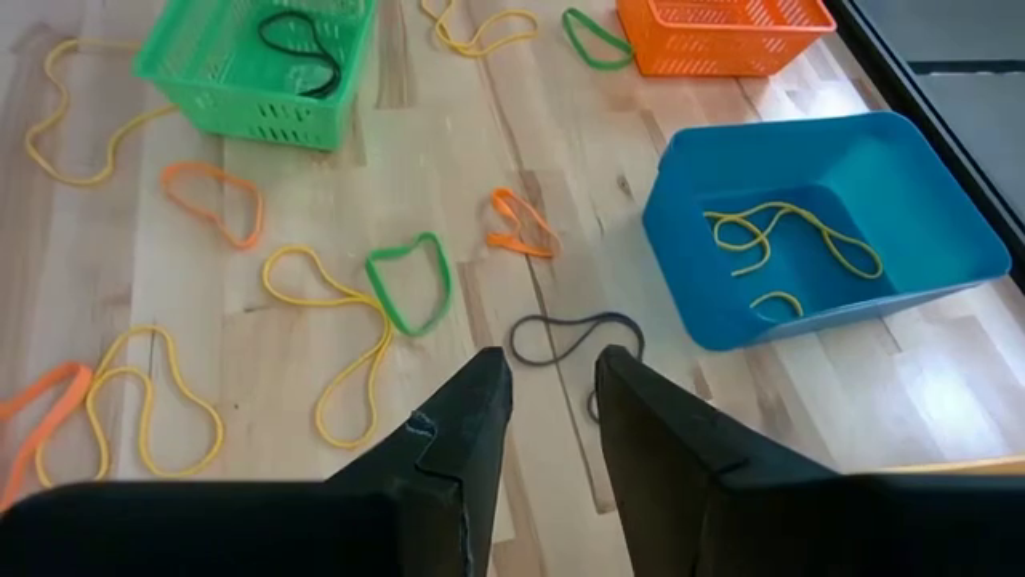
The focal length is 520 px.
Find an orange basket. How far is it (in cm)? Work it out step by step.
Location: (699, 37)
Edges: (628, 37), (817, 37)
Apparent size = 817 − 628 = 189 px
True size ≈ 14.3 cm
Distance from the camera = focal length × true size ÷ apparent size = 520 × 14.3 ÷ 189 = 39.3 cm
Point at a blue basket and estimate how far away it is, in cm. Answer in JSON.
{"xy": [852, 167], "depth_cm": 37.3}
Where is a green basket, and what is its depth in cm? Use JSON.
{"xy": [197, 64], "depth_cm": 33.3}
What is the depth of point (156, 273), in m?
0.29
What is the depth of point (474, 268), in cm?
31.9
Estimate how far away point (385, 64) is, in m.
0.38
